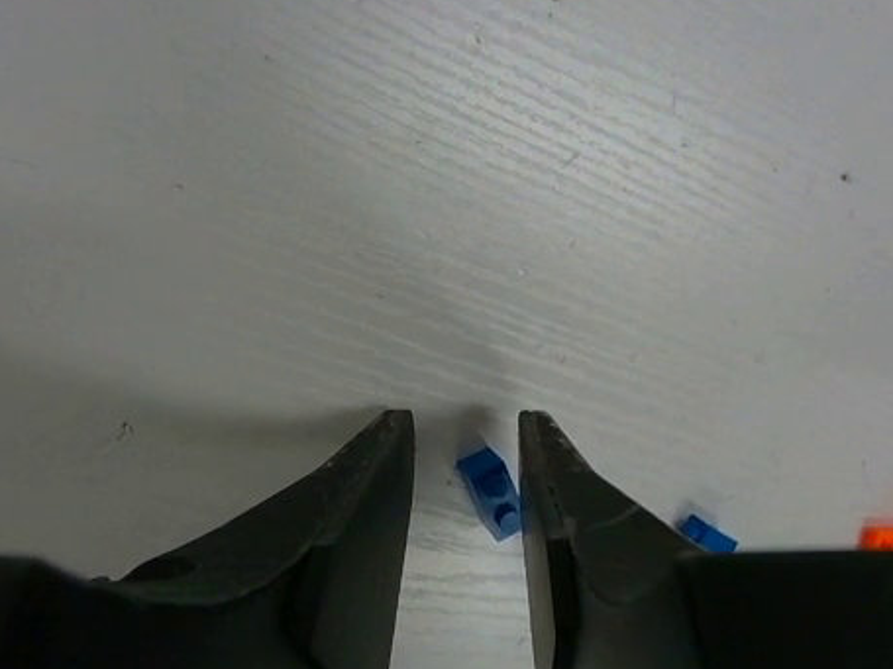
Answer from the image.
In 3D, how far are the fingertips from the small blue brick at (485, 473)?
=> 13mm
